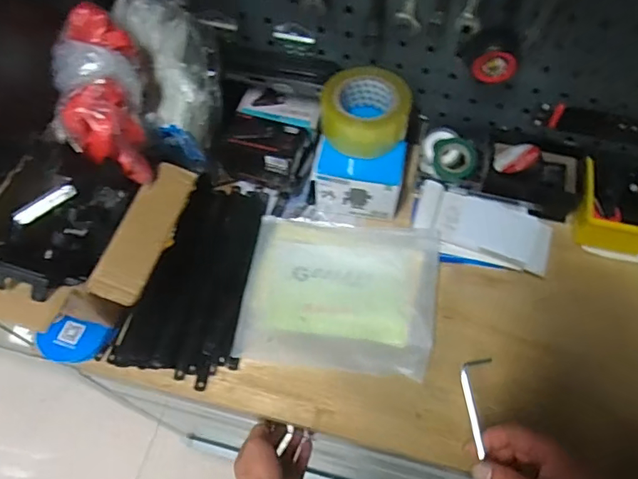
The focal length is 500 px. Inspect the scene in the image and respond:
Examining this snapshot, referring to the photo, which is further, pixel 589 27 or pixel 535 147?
pixel 535 147

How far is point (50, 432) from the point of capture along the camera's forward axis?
1.450 metres

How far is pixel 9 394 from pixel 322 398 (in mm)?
1336

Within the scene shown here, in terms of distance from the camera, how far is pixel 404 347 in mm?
645

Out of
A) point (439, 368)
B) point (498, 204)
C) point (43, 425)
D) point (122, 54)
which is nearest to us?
point (122, 54)

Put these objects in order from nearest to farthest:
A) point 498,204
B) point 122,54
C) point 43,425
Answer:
point 122,54 < point 498,204 < point 43,425

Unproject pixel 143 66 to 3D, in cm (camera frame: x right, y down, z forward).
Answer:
(-20.5, -20.2, 58.6)

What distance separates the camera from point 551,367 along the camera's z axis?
26.95 inches

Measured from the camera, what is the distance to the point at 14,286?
54.0 centimetres

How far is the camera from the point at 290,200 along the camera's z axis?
0.758m

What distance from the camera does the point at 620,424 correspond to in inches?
25.58

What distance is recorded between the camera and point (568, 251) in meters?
0.698

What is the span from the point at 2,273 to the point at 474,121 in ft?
2.094

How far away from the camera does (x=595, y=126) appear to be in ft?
2.228

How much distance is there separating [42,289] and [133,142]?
18.8 centimetres

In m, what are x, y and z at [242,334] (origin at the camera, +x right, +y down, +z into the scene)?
(-0.100, 0.124, 0.656)

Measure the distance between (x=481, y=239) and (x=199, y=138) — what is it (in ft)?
1.341

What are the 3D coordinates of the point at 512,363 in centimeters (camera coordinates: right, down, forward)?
(25.0, 16.1, 64.1)

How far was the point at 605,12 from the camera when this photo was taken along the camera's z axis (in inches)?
21.67

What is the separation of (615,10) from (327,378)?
542mm

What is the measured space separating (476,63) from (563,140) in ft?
0.672

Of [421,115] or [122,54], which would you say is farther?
[421,115]

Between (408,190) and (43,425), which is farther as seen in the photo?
(43,425)
